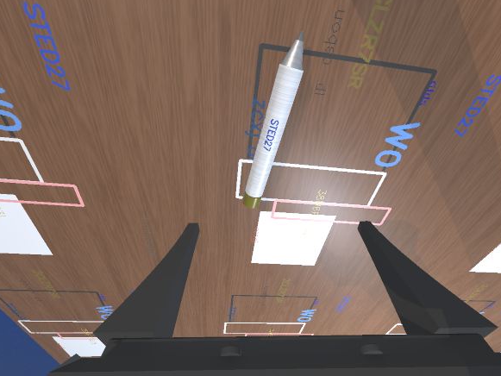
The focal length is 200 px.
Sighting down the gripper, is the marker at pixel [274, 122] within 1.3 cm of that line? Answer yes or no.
No.
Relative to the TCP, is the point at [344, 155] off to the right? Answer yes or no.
Yes.
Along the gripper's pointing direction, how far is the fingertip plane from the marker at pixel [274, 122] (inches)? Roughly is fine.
Roughly 3 in.
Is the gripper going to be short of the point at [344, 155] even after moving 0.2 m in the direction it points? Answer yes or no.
No.
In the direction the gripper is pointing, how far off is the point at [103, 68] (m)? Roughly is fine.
Roughly 0.09 m.
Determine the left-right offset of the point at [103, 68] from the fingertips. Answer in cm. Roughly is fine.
12 cm to the left.
